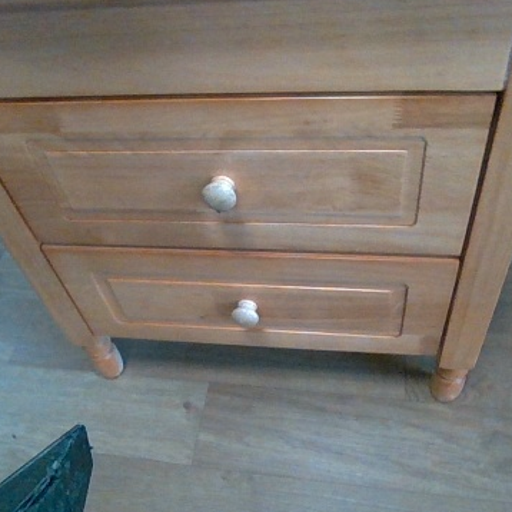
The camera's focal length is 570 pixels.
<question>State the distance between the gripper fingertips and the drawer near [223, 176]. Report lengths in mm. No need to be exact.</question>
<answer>345 mm</answer>
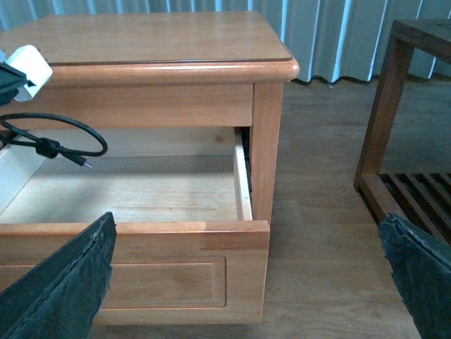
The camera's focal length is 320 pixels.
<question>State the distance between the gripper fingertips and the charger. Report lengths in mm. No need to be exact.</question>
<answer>298 mm</answer>
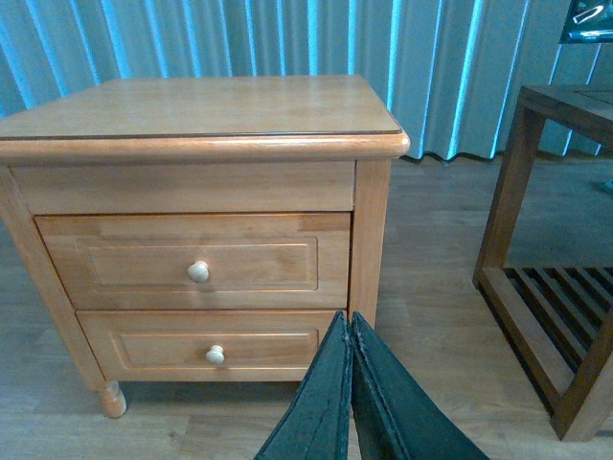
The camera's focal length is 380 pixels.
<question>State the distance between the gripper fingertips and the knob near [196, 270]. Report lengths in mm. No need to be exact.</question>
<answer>381 mm</answer>
